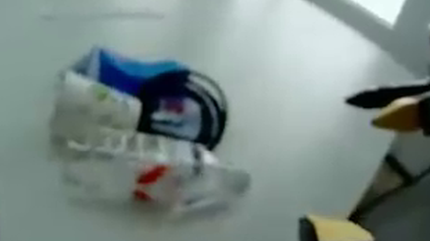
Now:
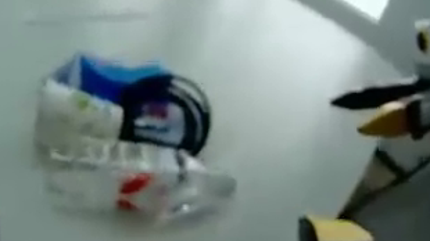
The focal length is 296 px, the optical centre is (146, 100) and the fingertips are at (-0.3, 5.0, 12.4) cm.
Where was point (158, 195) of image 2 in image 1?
[173, 187]
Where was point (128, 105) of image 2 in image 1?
[146, 99]
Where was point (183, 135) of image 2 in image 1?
[200, 130]
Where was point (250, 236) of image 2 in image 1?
[262, 232]
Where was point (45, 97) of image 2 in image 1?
[63, 89]
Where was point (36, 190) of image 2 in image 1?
[51, 181]
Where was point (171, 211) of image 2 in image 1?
[185, 203]
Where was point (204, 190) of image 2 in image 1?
[219, 184]
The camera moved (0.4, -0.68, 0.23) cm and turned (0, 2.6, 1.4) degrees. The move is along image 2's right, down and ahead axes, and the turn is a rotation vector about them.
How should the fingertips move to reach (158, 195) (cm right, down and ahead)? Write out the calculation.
Match in image 1: (173, 187)
Lens distortion: small
With the camera's turn undone = (173, 187) rotated by (0, -2.6, -1.4) degrees = (162, 186)
Shift in y = 186 - 195 = -9 px, too small to triangulate
Depth by eye: about 24.1 cm
Right of the camera: about 1.0 cm
Down from the camera: about 8.1 cm
From the fingertips = (right, down, depth) - fingertips = (1.0, 8.1, 24.1) - (-0.3, 5.0, 12.4) = (1.3, 3.1, 11.7) cm
Is that point where the fingertips would close? no
